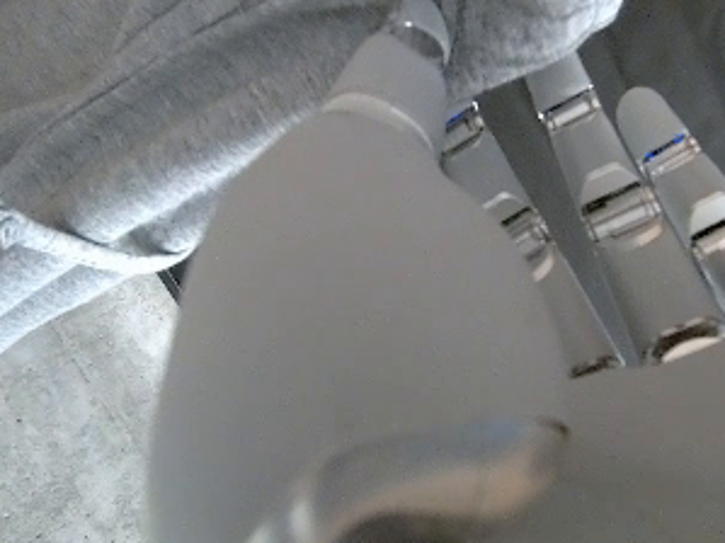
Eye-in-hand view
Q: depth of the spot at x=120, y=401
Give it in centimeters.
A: About 103.4 cm from the camera.
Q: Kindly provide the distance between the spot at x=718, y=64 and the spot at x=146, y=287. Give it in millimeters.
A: It comes to 1028 mm.
